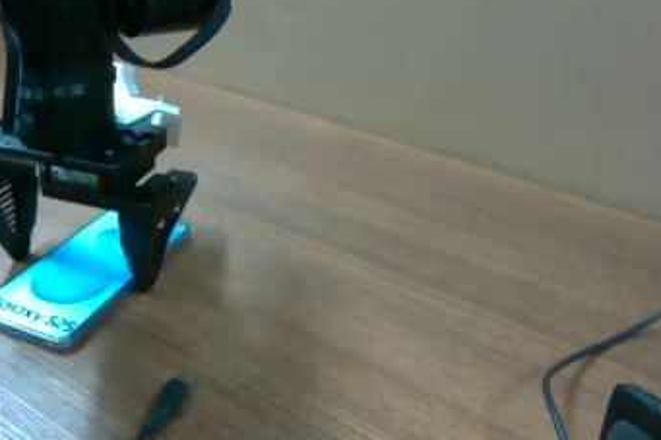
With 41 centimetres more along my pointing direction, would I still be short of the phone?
No.

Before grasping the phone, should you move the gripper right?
No.

